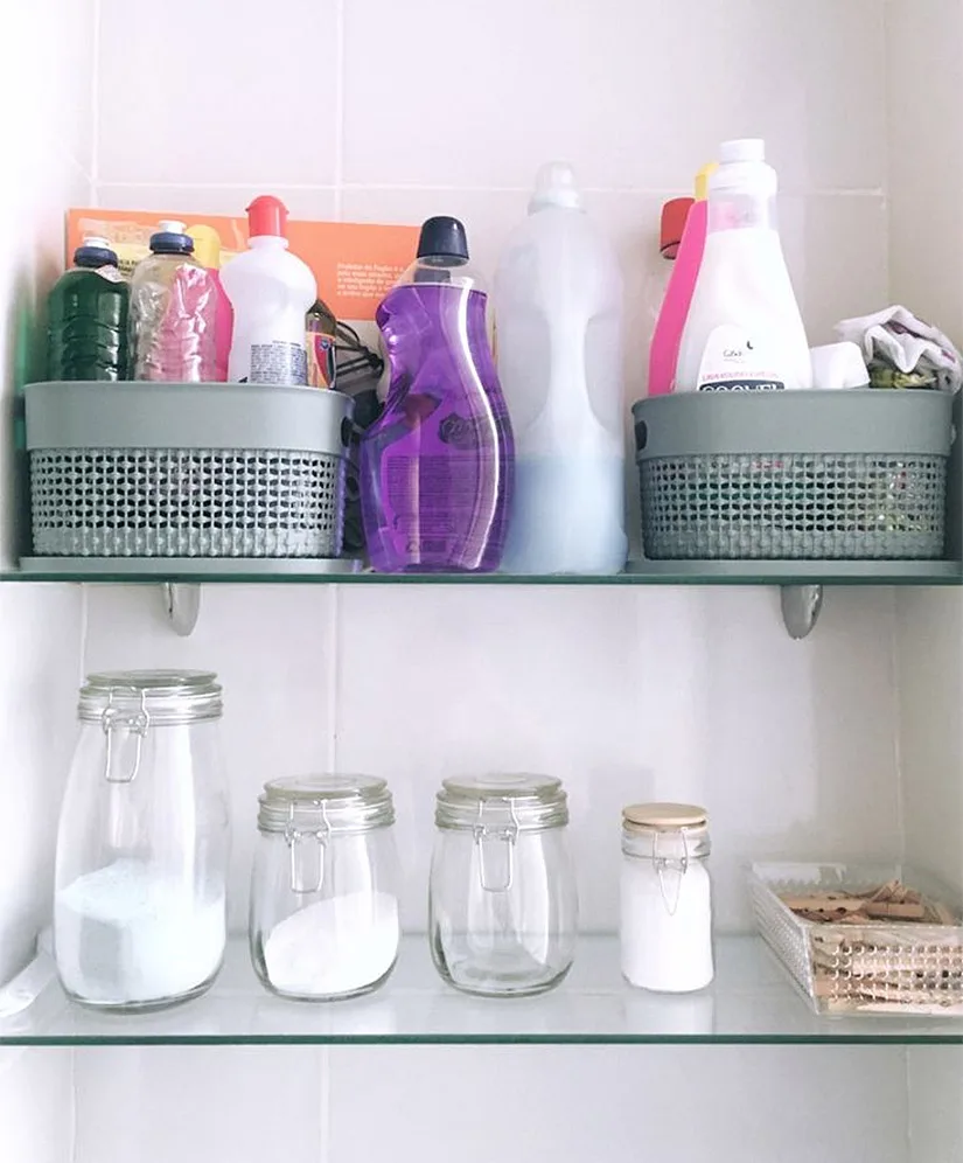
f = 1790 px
Distance between the orange cardboard box seen at (x=319, y=244) and the point at (x=152, y=281) please around 0.2 m
0.9 m: is the gray plastic basket seen at (x=186, y=471) farther than that from the camera? yep
Quick check: how far is the large glass jar seen at (x=142, y=843) from the gray plastic basket seen at (x=186, y=471)? around 0.3 m
Determine whether the point at (x=806, y=63) is positioned farther from the camera than the large glass jar seen at (x=142, y=843). yep
